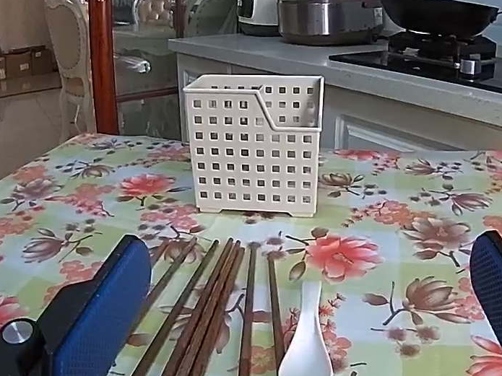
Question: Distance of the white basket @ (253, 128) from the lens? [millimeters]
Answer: 469 mm.

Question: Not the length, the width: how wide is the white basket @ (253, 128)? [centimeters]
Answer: It's about 14 cm across.

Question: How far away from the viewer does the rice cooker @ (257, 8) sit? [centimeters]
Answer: Roughly 156 cm from the viewpoint.

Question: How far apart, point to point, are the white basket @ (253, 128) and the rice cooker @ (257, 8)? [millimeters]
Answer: Around 1171 mm.

